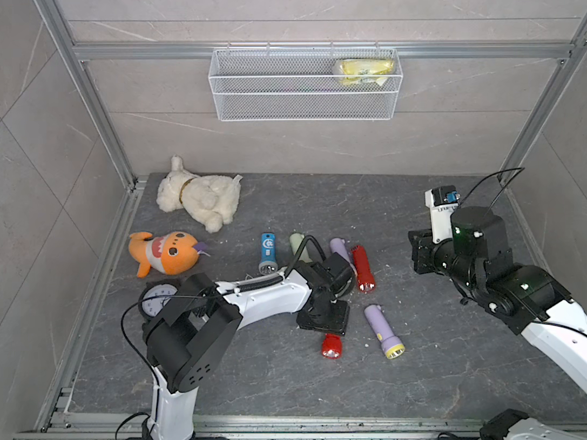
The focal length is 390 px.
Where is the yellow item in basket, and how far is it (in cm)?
(359, 70), 86.1 cm
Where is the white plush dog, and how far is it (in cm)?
(213, 200), 104.4 cm
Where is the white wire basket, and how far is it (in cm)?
(332, 83), 91.8 cm
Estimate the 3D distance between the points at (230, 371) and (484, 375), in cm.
55.3
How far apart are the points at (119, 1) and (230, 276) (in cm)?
68.4
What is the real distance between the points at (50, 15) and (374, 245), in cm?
93.7
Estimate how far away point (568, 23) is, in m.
0.90
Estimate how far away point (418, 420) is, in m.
0.81
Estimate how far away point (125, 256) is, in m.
1.05
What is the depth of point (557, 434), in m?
0.58
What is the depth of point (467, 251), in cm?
55.1
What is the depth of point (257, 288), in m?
0.58
